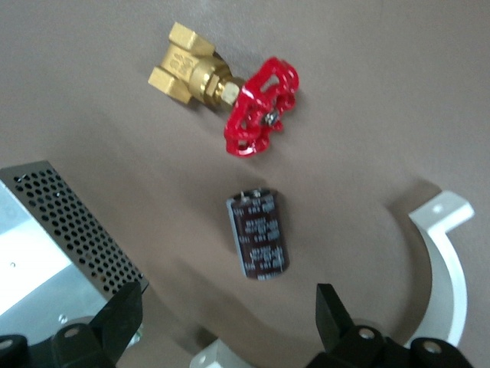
[request] Which of these two is closer to the gripper's fingertips: the grey perforated metal box @ [63, 266] or the dark electrolytic capacitor?
[reply] The dark electrolytic capacitor.
[request] The grey perforated metal box @ [63, 266] is where the red handle has to end up. Which way does it move, left or right?
[reply] Left.
[request] Say whether the grey perforated metal box @ [63, 266] appears up or down from the red handle in the image.
[reply] Down.
